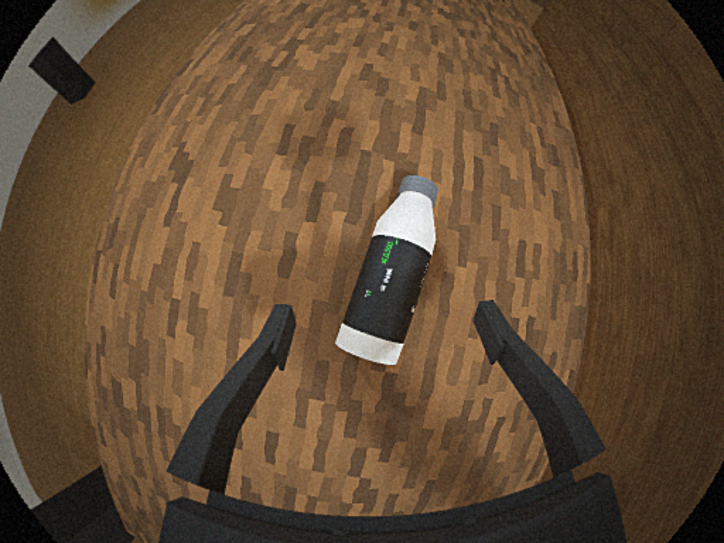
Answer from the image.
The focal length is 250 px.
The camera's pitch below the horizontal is 82°.
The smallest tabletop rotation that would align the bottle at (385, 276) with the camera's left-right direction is 71°.
